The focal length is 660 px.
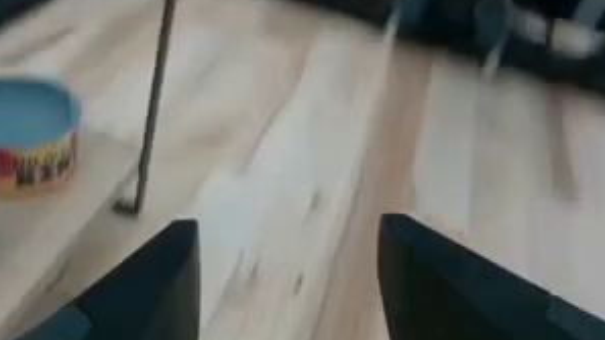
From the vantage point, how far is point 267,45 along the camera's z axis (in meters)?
0.63

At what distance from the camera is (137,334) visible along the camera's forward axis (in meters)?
0.07

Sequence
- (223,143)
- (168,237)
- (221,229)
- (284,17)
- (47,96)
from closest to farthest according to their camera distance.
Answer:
(168,237)
(47,96)
(221,229)
(223,143)
(284,17)

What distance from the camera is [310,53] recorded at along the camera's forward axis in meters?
0.63

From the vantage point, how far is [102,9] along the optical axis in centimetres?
60.3

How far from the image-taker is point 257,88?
1.830 feet

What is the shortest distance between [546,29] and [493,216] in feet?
1.23

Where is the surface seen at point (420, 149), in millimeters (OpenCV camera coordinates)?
(93, -17, 548)

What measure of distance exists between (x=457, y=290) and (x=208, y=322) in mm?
291

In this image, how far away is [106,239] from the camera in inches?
14.93

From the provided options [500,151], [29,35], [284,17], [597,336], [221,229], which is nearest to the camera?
[597,336]

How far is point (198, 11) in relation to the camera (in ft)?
2.13

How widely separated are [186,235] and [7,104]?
10.79 inches

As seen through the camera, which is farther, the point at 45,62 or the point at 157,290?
the point at 45,62

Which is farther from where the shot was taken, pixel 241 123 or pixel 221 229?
pixel 241 123

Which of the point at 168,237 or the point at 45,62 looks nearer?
the point at 168,237

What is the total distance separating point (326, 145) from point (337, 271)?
0.13 m

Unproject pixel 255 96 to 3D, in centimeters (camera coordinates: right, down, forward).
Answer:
(-4.0, -6.1, 54.8)

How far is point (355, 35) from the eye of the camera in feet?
2.28

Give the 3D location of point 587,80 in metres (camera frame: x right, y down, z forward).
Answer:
(0.293, -0.094, 0.716)

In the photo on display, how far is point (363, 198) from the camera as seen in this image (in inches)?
18.75

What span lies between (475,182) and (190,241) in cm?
45.9

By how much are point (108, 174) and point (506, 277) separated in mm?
302
